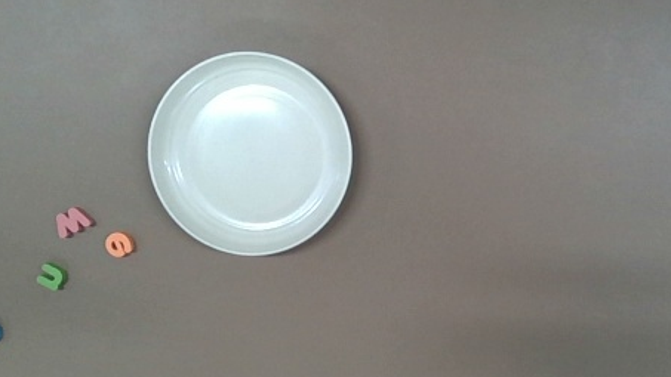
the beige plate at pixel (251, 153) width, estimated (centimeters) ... 20
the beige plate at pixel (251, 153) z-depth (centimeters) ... 58
